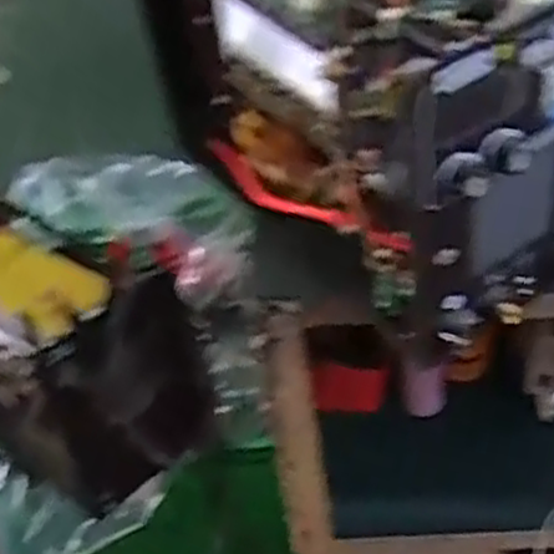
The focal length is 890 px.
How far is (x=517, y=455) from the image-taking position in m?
1.245

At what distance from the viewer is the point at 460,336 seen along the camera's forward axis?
0.756 meters

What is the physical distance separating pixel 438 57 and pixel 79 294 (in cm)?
60.6

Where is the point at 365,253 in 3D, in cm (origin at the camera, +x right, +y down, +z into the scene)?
(8.5, -2.2, 84.8)

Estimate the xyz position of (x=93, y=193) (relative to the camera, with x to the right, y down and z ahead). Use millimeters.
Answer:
(-327, -147, 1660)

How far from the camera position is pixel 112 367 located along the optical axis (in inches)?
39.83

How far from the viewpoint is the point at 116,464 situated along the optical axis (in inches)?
42.15

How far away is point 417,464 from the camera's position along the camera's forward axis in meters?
1.246

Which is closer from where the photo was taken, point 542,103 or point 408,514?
point 542,103

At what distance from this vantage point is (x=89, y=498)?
3.707ft

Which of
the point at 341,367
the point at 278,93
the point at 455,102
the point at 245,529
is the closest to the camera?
the point at 455,102

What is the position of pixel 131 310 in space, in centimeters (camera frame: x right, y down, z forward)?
(-16.4, 4.0, 103.0)

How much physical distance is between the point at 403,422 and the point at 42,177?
845 mm

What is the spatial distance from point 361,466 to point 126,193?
28.25 inches

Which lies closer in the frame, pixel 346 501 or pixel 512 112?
pixel 512 112

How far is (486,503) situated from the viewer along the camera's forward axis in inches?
47.98

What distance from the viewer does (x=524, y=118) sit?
655 mm

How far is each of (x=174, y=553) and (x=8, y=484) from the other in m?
0.295

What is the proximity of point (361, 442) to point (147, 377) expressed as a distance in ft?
1.123

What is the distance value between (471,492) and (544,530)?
0.127 meters

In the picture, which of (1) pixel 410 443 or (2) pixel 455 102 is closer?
(2) pixel 455 102

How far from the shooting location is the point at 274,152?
3.081 feet

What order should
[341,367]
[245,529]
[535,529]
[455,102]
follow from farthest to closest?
[245,529]
[535,529]
[341,367]
[455,102]
